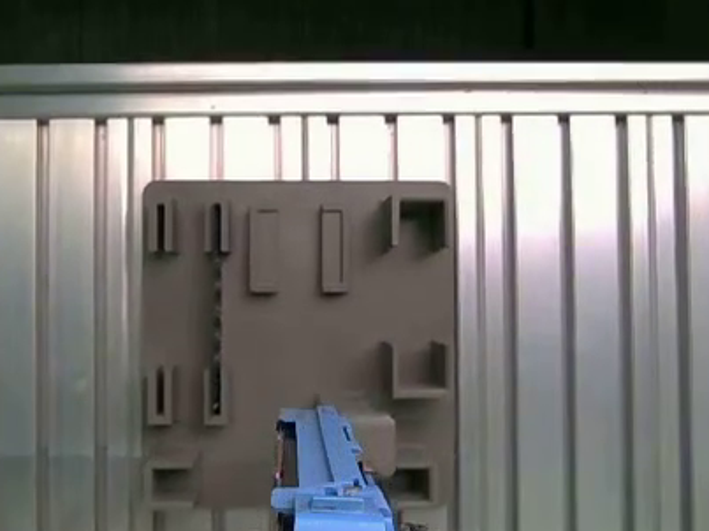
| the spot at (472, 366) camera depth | 18.9 inches. |
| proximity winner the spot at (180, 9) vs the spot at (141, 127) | The spot at (141, 127). |
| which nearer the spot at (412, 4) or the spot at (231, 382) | The spot at (231, 382). |
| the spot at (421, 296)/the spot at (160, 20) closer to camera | The spot at (421, 296). |
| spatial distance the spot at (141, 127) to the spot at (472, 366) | 10.9 inches. |
